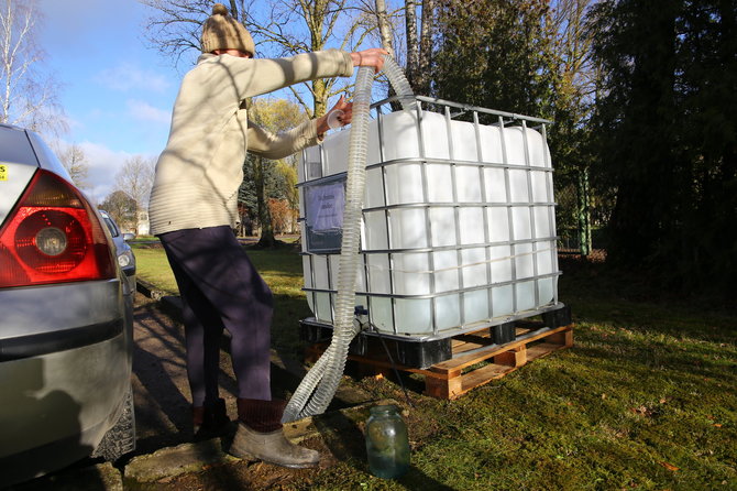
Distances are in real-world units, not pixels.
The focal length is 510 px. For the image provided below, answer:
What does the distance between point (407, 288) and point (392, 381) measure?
86 centimetres

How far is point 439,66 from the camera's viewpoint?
34.1 ft

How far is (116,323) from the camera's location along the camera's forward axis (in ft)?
5.14

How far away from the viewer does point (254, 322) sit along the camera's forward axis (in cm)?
215

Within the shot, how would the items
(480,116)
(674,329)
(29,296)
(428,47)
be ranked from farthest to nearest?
1. (428,47)
2. (480,116)
3. (674,329)
4. (29,296)

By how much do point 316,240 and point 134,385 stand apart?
175 centimetres

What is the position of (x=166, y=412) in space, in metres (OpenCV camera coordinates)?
(-1.28, 1.06, 3.22)

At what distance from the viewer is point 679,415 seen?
2533 millimetres

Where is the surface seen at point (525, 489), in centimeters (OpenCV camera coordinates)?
(59, 92, 191)

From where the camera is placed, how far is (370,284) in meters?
3.15

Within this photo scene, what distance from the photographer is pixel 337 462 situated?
218cm

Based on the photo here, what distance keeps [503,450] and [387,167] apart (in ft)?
5.27

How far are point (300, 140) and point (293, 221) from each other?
53222 millimetres

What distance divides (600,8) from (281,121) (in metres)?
34.1

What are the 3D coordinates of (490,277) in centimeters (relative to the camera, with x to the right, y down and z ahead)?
(78, 21, 324)

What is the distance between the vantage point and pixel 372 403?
9.14 feet

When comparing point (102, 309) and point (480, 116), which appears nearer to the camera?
point (102, 309)

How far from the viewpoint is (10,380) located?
128 centimetres

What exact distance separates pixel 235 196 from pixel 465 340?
2182 mm

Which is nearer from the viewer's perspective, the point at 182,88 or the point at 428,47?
the point at 182,88

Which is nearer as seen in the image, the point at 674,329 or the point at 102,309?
the point at 102,309

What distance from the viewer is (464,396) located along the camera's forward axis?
9.87 ft

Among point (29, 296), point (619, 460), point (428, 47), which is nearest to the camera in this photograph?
point (29, 296)
